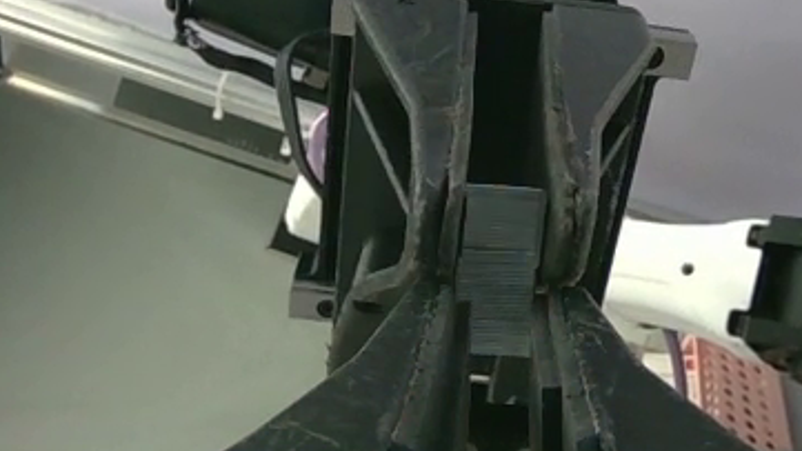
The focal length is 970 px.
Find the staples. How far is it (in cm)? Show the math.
Position in the image: (496, 272)
Endpoints: (459, 267), (536, 275)
Apparent size = √((536 - 459)² + (275 - 267)²) = 77 px
Real size ≈ 1.1 cm
Depth = focal length × real size / apparent size = 970 × 1.1 / 77 = 13.9 cm
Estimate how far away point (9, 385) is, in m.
3.273
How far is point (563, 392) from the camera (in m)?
0.099
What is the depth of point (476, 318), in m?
0.143
